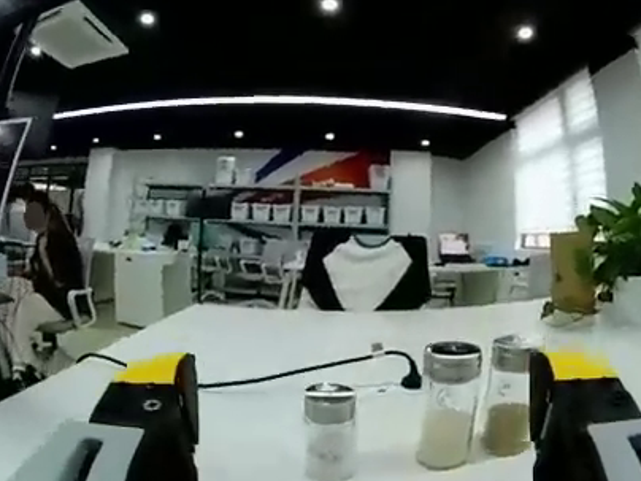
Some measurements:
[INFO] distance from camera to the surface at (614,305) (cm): 60.3
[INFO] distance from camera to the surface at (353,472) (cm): 25.7
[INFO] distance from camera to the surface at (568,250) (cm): 81.9
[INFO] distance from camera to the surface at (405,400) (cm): 41.4
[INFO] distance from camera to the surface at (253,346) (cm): 64.9
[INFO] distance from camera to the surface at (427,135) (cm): 515.9
